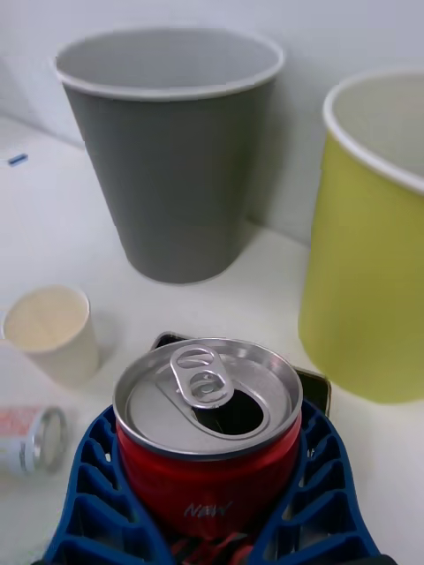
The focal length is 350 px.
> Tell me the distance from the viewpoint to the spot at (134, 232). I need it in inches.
14.9
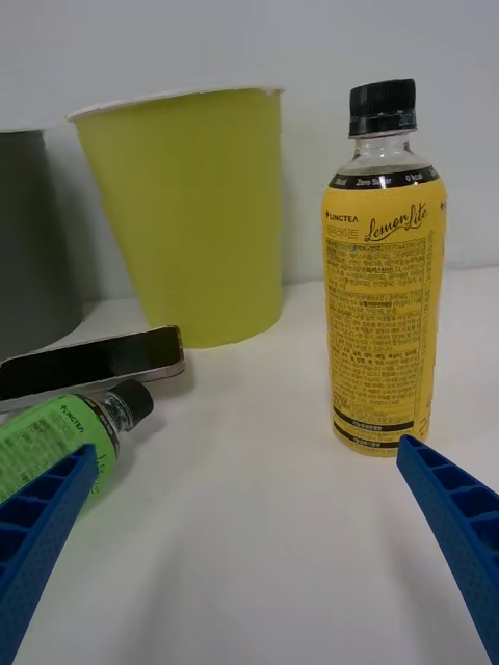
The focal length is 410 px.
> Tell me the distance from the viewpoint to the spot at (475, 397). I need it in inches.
11.7
